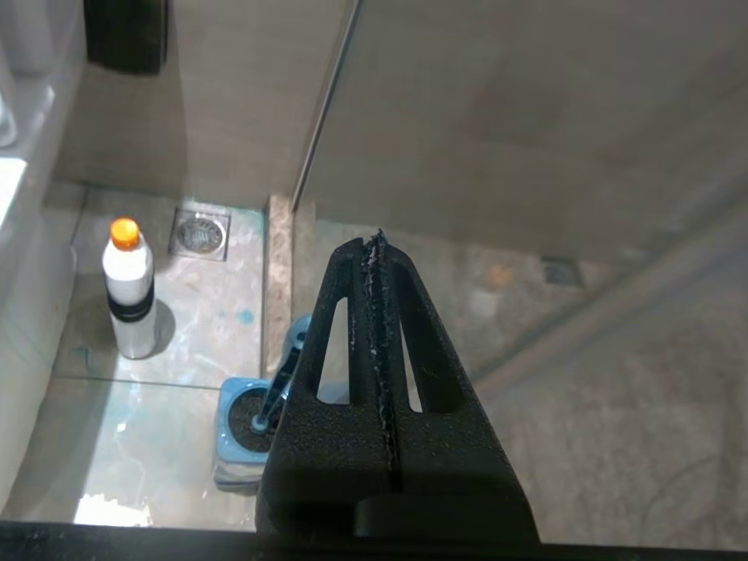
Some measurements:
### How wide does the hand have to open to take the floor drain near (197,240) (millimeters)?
roughly 94 millimeters

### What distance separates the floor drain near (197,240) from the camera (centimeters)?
roughly 89.3 centimeters

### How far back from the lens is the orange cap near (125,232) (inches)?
roughly 22.3 inches

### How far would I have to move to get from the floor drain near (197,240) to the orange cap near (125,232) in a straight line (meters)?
roughly 0.328 meters

